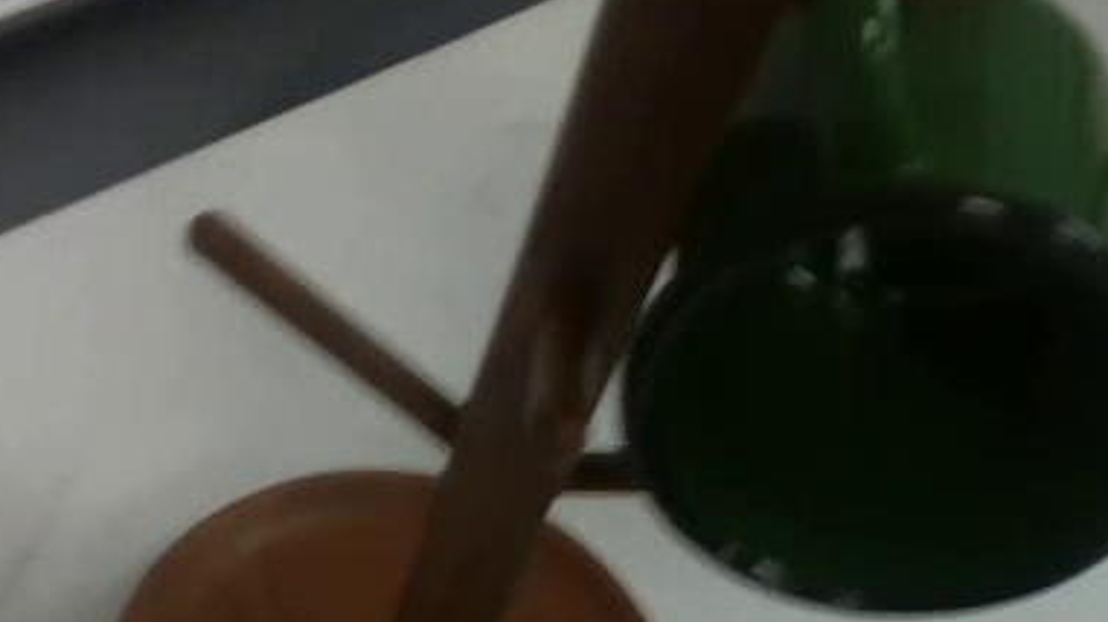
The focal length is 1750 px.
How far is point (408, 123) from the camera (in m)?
0.573
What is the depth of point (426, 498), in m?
0.492
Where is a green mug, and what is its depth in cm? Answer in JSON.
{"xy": [914, 390], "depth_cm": 32.9}
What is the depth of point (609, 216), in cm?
27.8
